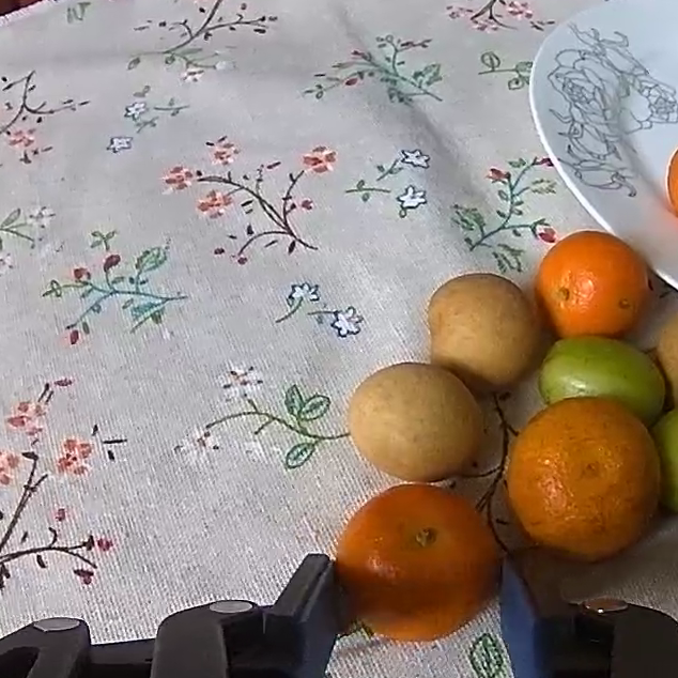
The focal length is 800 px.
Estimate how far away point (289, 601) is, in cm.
12.0
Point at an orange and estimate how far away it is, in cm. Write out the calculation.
Position in the image: (586, 464)
Opposite edges: (583, 398), (583, 558)
Apparent span = 558 - 398 = 160 px
Actual span: about 3.4 cm
Distance = focal length * actual span / apparent span = 800 * 3.4 / 160 = 17.0 cm
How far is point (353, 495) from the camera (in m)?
0.186
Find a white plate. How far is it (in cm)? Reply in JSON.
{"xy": [628, 78], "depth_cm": 27.8}
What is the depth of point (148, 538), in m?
0.176
